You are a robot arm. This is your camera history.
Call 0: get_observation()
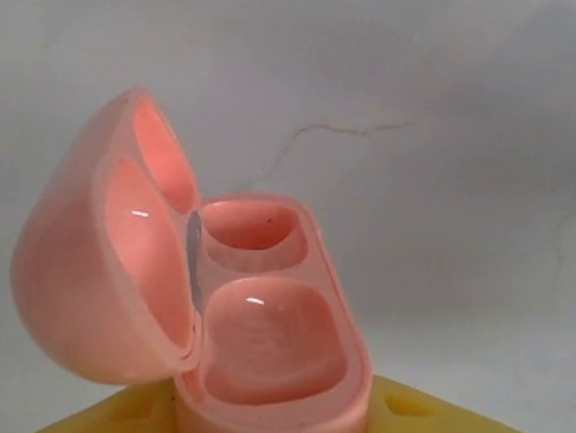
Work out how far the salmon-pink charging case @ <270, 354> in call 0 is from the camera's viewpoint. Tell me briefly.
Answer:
Looks like 77 millimeters.
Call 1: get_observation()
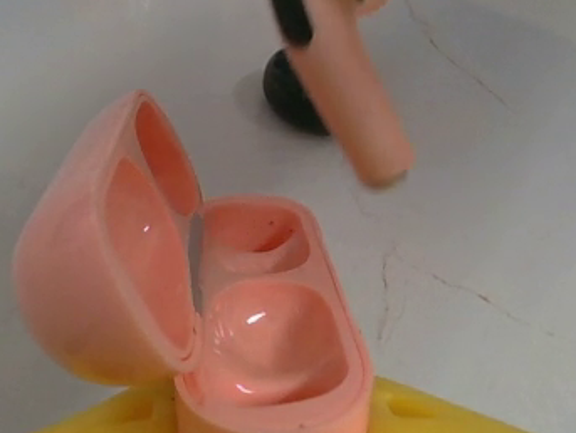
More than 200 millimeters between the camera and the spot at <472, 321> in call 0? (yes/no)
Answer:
yes
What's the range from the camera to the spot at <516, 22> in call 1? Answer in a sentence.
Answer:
I'd estimate 382 millimeters.
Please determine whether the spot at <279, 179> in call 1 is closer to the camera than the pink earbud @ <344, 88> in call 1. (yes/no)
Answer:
no
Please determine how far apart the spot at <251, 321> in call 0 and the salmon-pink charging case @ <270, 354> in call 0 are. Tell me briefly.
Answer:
Straight line: 5 millimeters.
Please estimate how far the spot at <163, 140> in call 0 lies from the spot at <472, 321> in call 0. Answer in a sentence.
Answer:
It's about 242 millimeters.
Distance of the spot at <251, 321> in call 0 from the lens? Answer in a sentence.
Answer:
Its depth is about 80 millimeters.
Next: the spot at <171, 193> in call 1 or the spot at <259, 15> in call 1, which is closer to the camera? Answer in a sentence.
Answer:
The spot at <171, 193> in call 1 is closest.
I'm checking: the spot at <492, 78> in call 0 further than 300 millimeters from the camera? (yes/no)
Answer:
yes
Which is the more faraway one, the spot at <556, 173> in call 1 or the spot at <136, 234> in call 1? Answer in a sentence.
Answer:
That's the spot at <556, 173> in call 1.
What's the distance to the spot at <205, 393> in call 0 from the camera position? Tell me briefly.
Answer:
About 69 millimeters.
